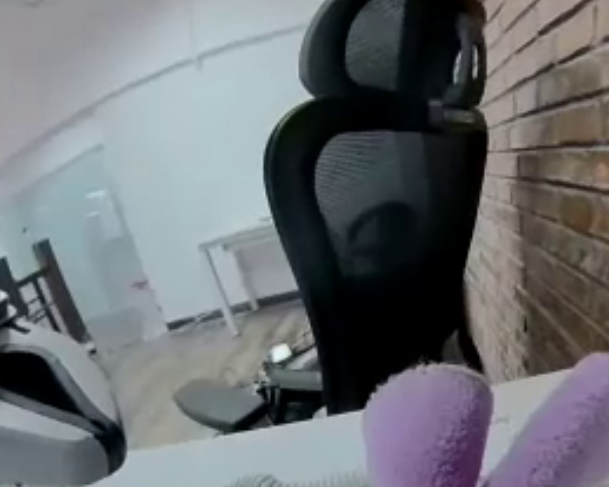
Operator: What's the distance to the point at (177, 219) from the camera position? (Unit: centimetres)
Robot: The point at (177, 219) sits about 359.0 centimetres away.
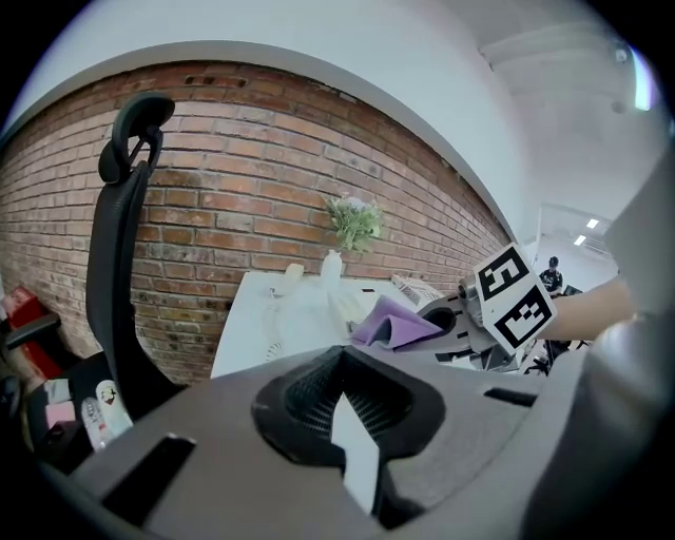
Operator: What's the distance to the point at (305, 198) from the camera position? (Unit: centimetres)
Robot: The point at (305, 198) sits about 50.4 centimetres away.
